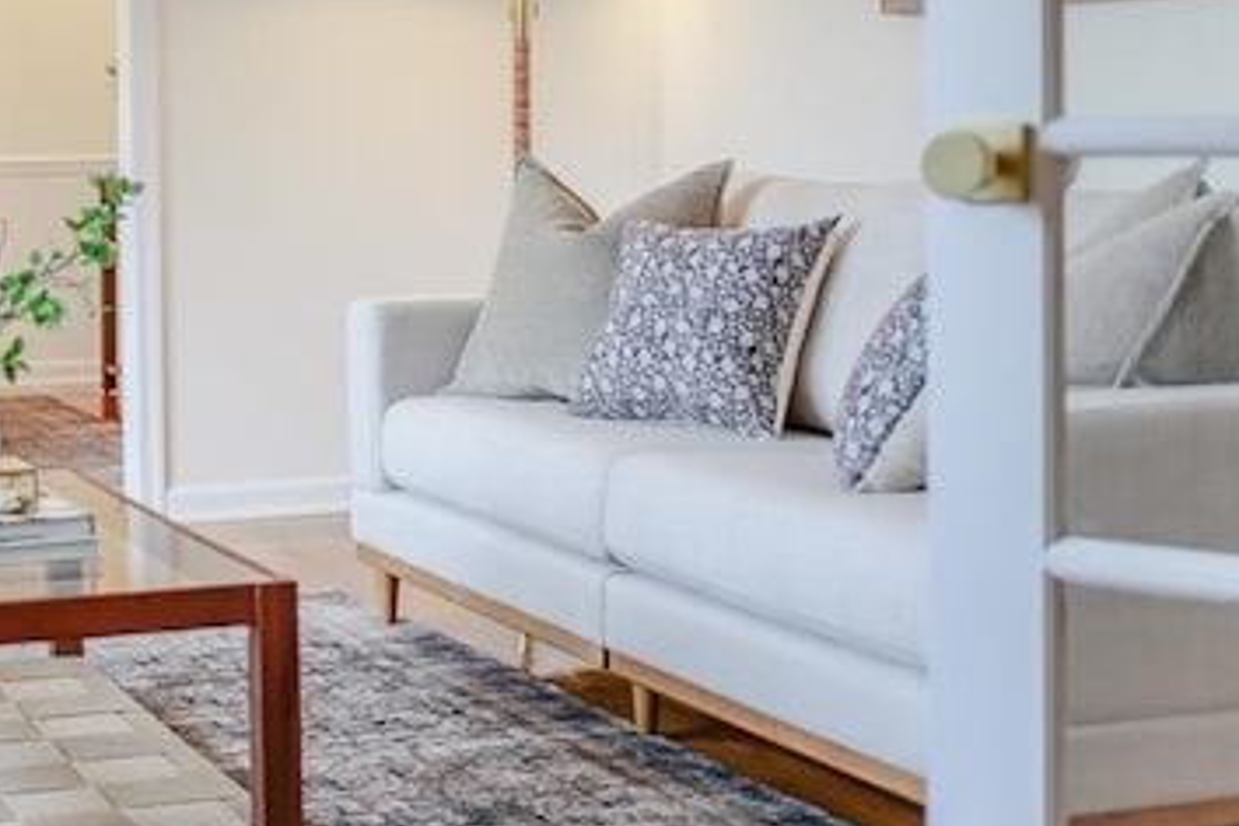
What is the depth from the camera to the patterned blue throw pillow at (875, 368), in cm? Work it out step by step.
Edge pixels: (926, 295), (836, 464)
Physical span across the view ≈ 26.1 cm
Span in the image = sqrt((926 - 836)^2 + (464 - 295)^2) = 191 px
Focal length ≈ 2370 px
Distance from the camera = focal length * physical span / span in the image = 2370 * 26.1 / 191 = 323.9 cm
